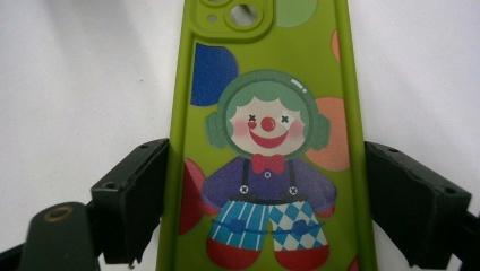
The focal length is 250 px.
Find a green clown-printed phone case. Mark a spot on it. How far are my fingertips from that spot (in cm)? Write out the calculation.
Where the fingertips would meet: at (259, 149), depth ≈ 11.2 cm
Green clown-printed phone case: at (267, 198), depth ≈ 8.1 cm
Forward = object depth − fingertip depth = 8.1 − 11.2 = -3.1 cm
Right of the fingertips ≈ 0.0 cm
Down from the fingertips ≈ 1.4 cm
Total distance = √(forward² + right² + down²) = √((-3.1)² + 0.0² + 1.4²) = 3.4 cm
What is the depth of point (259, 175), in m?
0.083
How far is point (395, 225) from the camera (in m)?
0.070
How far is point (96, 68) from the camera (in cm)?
11.7
